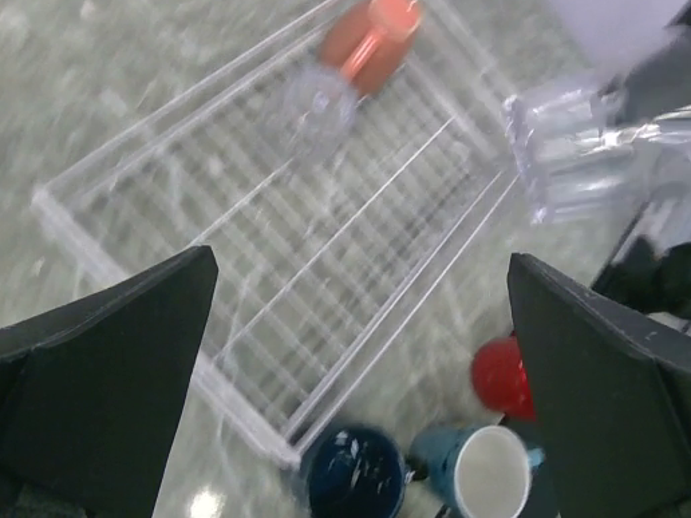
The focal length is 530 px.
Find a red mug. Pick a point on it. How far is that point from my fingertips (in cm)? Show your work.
Where the fingertips would meet: at (360, 262), depth: about 14.9 cm
Red mug: at (500, 383), depth: about 54.6 cm
Ahead = object depth - fingertip depth = 54.6 - 14.9 = 39.7 cm
Right of the fingertips: about 13.0 cm
Down from the fingertips: about 17.4 cm
Straight-line distance = sqrt(ahead^2 + right^2 + down^2) = sqrt(39.7^2 + 13.0^2 + 17.4^2) = 45.3 cm
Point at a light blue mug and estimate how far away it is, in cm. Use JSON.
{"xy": [480, 465], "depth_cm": 47.6}
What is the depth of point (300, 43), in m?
0.608
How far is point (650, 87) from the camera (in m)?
0.281
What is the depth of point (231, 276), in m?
0.504
